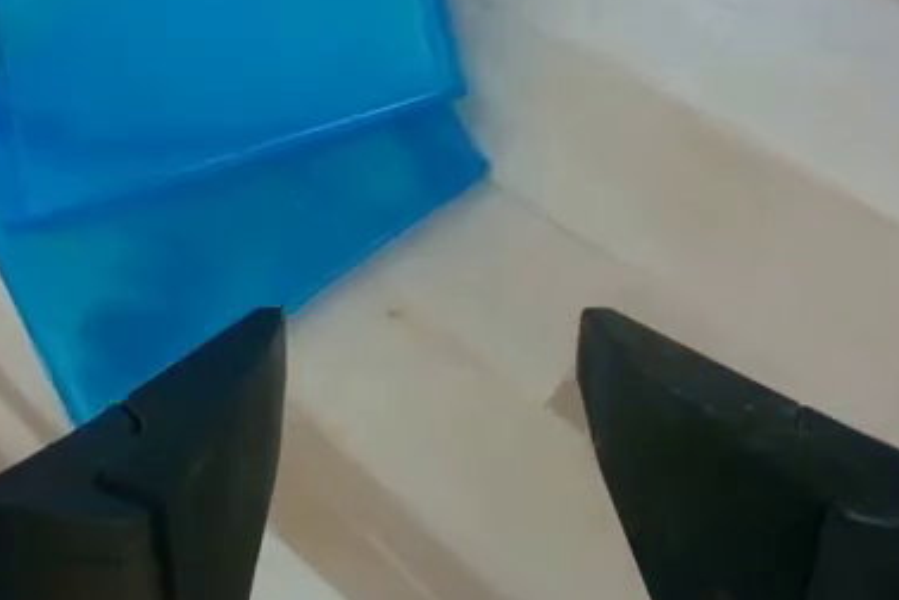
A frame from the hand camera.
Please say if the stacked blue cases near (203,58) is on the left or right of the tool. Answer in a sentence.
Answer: Compared with the jaws, the stacked blue cases near (203,58) are off to the left.
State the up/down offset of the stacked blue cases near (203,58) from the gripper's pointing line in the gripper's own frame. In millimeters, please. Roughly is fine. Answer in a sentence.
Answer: The up/down move of the end effector in its own frame that lines it up with the stacked blue cases near (203,58) is 14 millimeters up.
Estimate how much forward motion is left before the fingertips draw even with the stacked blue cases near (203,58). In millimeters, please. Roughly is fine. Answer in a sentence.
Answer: Projected onto the approach axis, the distance from the fingertips to the stacked blue cases near (203,58) comes to 140 millimeters.
